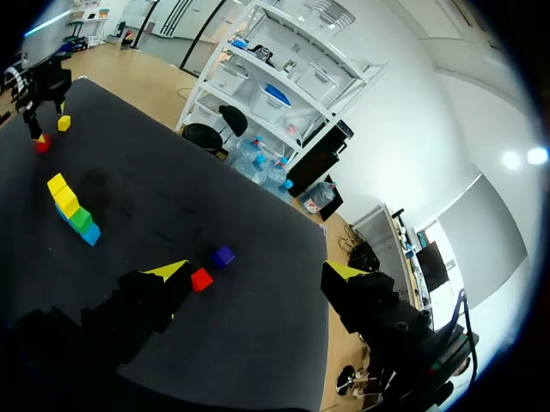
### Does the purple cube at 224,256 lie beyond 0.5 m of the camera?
No

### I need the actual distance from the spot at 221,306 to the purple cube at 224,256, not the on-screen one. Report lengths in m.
approx 0.10 m

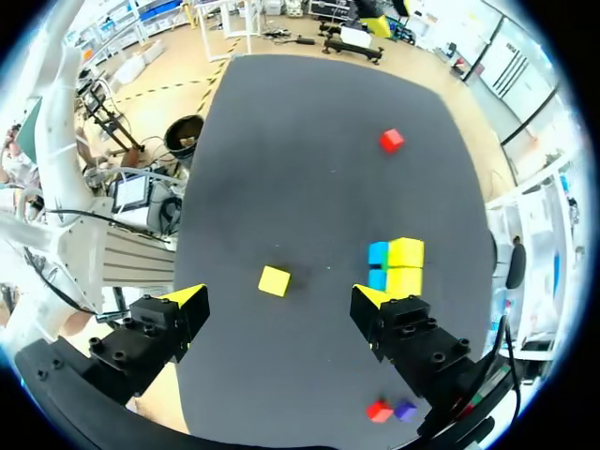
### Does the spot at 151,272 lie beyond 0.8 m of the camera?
No

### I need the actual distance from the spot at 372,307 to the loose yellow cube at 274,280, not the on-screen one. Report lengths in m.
approx 0.16 m

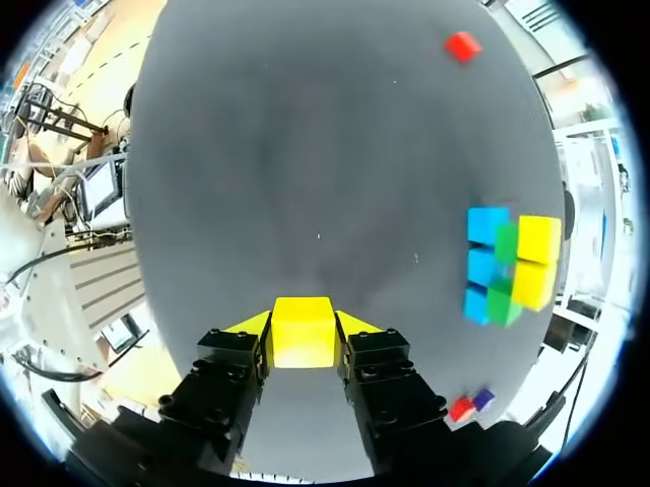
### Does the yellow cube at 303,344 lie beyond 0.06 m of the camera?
Yes

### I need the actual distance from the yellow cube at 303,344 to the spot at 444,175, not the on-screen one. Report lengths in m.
approx 0.16 m

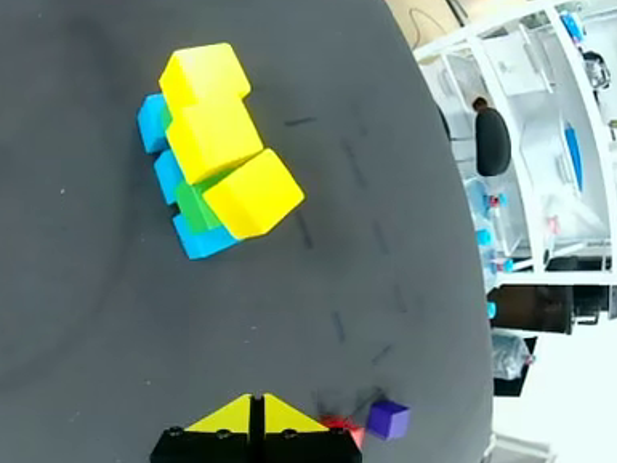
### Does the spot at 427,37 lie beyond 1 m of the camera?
Yes

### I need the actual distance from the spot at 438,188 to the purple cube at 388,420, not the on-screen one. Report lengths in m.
approx 0.28 m

